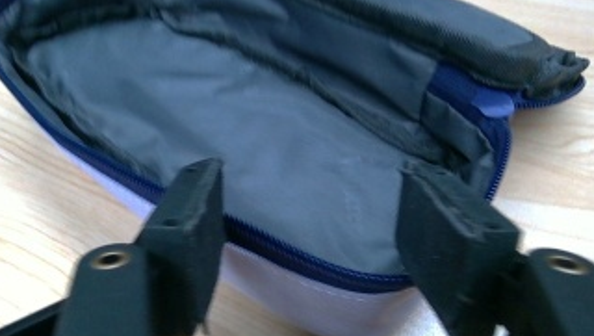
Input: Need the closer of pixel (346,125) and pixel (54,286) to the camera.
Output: pixel (54,286)
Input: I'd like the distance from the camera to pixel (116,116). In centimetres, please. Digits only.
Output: 18.7
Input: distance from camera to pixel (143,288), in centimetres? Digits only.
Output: 5.9
